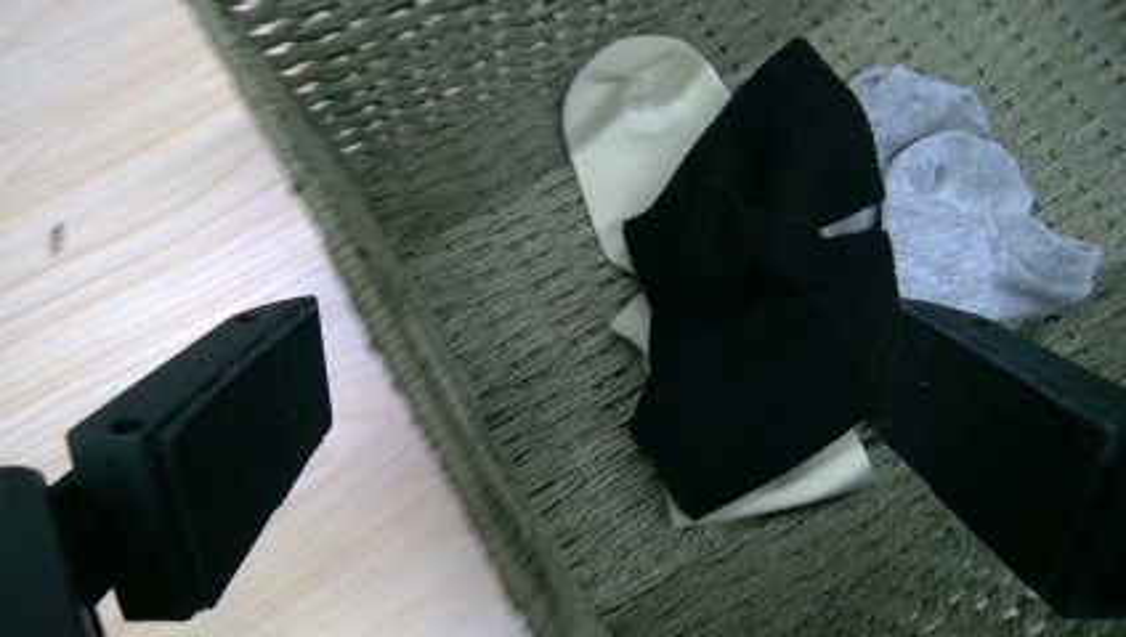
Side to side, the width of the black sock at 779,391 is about 9.4 cm.
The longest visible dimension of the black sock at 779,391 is 14.6 cm.
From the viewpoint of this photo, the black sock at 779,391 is 19.4 cm away.
